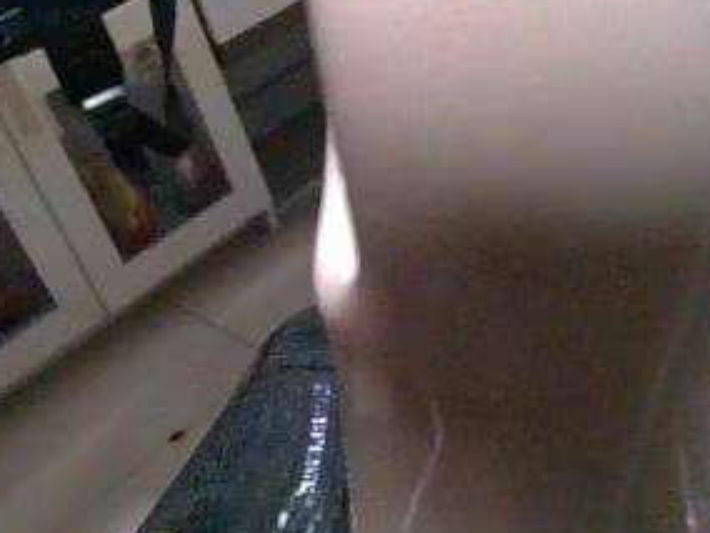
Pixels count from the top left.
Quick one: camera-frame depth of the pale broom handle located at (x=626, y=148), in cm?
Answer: Close to 5.1 cm.
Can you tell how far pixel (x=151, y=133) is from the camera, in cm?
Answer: 73.0 cm or so.
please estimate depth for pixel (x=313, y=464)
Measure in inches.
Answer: Approximately 2.6 in.
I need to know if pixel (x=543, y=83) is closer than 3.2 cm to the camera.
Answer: No.
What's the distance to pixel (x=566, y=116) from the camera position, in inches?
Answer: Approximately 2.0 in.
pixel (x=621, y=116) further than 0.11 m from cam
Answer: No.
